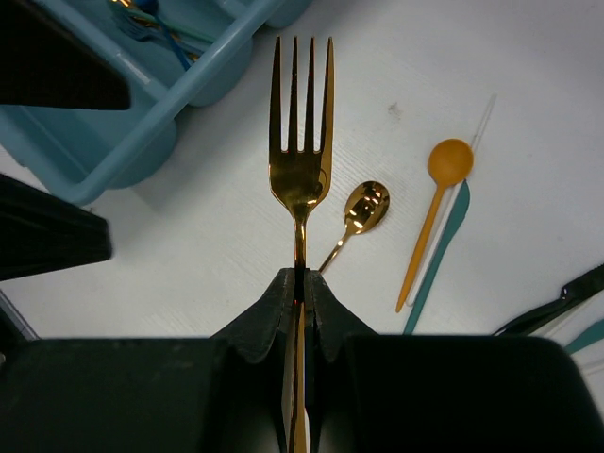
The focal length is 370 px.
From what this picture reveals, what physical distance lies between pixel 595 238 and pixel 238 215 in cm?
34.2

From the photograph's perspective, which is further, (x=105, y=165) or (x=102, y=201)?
(x=102, y=201)

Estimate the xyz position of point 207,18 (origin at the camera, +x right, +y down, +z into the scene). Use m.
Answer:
(-0.106, -0.238, 0.425)

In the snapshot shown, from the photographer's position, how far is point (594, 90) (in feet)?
1.197

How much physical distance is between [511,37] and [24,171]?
1.900 ft

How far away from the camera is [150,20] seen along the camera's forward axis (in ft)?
1.467

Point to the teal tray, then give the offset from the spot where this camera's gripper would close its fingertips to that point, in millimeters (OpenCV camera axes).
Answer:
(179, 104), offset (-107, -129, 183)

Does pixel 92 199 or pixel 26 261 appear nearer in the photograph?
pixel 26 261

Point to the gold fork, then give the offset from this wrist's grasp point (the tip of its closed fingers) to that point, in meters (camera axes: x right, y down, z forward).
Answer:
(300, 170), offset (0.001, -0.041, -0.011)

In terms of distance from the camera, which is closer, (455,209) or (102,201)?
(455,209)

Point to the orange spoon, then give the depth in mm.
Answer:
[429,217], 359 mm

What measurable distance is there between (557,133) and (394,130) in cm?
15.7

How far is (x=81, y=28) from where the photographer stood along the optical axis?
383mm

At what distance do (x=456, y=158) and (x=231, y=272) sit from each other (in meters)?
0.250

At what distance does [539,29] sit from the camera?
1.267ft

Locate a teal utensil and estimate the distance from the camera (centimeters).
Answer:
(438, 254), 35.6 centimeters

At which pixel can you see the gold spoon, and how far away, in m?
(363, 208), 0.356 m

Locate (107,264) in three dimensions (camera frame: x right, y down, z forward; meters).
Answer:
(-0.211, 0.044, 0.407)

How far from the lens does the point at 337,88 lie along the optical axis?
16.07 inches

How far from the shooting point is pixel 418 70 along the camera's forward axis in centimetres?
39.8

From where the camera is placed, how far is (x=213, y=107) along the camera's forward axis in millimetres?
426

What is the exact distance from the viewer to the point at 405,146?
38.3 centimetres
